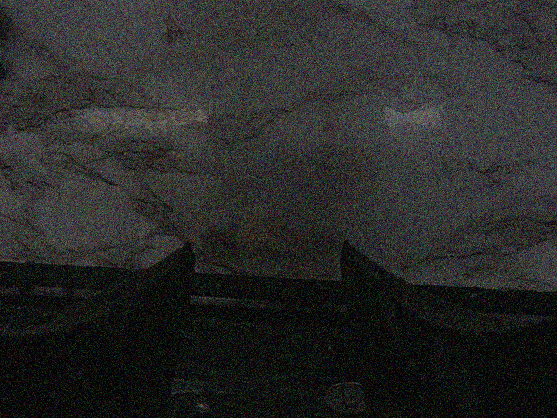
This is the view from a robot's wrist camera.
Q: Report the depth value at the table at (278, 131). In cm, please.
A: About 13.2 centimetres.
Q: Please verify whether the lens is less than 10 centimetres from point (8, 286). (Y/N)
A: N.
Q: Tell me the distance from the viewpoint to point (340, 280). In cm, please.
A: About 16.7 centimetres.
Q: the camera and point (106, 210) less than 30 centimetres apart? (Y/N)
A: Y.
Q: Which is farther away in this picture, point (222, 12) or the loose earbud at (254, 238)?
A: The loose earbud at (254, 238).
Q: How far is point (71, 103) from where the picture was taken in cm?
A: About 13.2 centimetres.
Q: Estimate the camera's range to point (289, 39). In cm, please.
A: About 11.5 centimetres.
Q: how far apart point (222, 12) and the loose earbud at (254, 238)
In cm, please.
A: About 9.1 centimetres.
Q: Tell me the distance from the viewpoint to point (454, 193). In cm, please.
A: About 13.9 centimetres.
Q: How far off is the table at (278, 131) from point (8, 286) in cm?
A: About 17.7 centimetres.
